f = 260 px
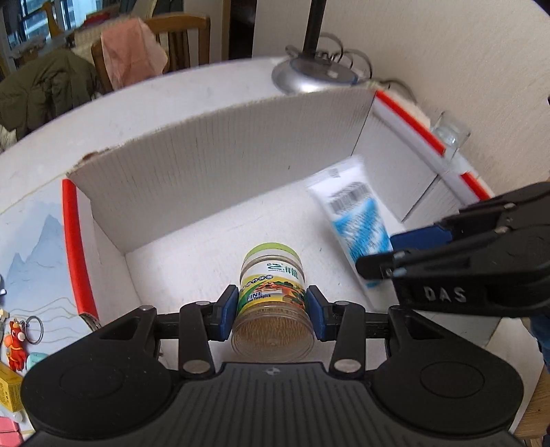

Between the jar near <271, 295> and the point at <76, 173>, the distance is 0.143m.
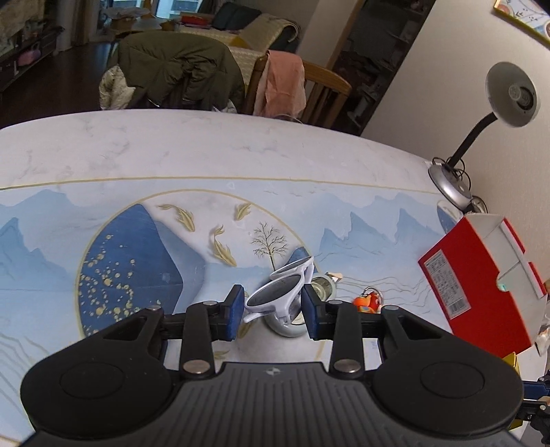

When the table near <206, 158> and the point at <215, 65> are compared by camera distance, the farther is the point at <215, 65>.
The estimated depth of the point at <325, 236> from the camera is 0.326m.
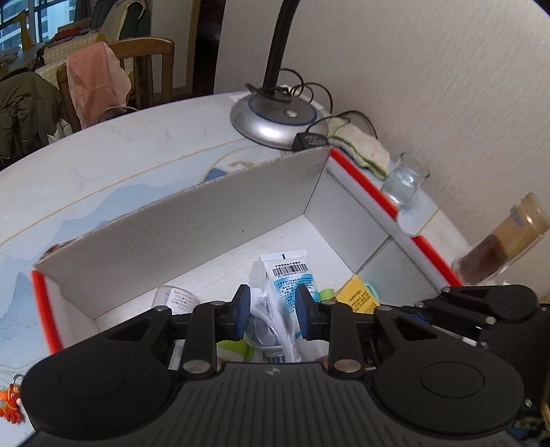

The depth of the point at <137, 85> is 1.291m.
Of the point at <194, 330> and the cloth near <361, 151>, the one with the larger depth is the cloth near <361, 151>.
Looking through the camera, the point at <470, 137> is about 0.367m away.
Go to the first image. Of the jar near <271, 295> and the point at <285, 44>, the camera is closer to the jar near <271, 295>.
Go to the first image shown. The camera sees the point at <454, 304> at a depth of 0.085m.
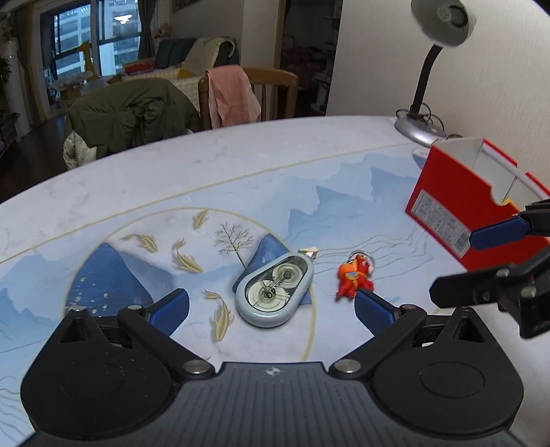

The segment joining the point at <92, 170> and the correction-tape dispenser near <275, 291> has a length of 0.388m.
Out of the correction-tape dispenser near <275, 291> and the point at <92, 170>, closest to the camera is the correction-tape dispenser near <275, 291>.
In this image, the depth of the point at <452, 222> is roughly 0.271m.
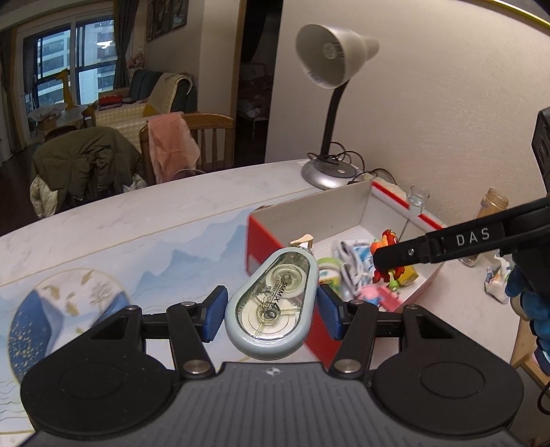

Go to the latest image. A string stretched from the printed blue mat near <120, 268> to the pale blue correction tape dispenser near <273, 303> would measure 0.349m.
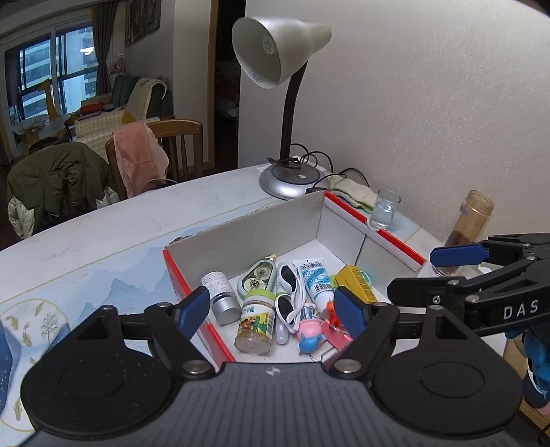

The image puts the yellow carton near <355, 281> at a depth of 0.366m.
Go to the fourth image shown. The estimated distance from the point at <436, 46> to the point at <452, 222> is 0.531m.
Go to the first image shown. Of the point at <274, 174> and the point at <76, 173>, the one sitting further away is the point at <274, 174>.
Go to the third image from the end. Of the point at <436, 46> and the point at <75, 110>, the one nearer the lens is the point at <436, 46>.
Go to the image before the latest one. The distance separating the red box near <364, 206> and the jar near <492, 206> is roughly 0.292m.
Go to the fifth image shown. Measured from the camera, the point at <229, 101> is 2.061m away.
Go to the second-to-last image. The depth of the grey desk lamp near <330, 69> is 0.451m.
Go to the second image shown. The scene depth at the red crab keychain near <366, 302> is 0.259m.
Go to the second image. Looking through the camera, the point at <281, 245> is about 0.294m away.
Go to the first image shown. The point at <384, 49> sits 0.465m from the camera.
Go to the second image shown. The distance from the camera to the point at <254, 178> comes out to 0.353m.
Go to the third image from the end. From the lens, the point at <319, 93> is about 3.020m away.
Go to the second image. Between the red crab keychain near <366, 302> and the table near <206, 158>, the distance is 0.281m.
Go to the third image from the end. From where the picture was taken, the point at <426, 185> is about 0.293m away.
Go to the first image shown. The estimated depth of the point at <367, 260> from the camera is 0.168m.
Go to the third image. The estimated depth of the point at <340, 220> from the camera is 0.282m.
